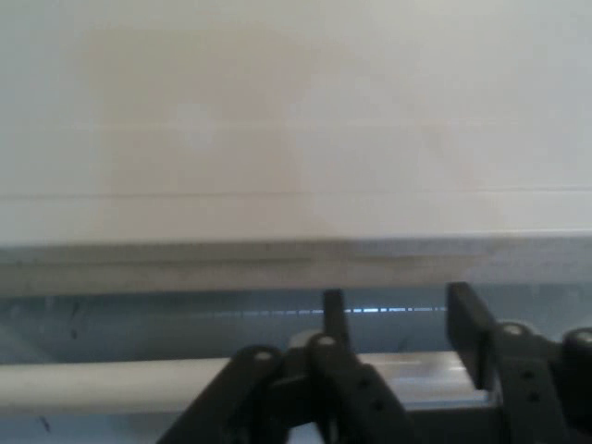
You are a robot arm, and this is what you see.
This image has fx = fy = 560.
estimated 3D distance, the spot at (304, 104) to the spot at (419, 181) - 6 centimetres
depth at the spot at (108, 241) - 20 centimetres
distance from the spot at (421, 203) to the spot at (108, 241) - 12 centimetres
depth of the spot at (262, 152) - 22 centimetres
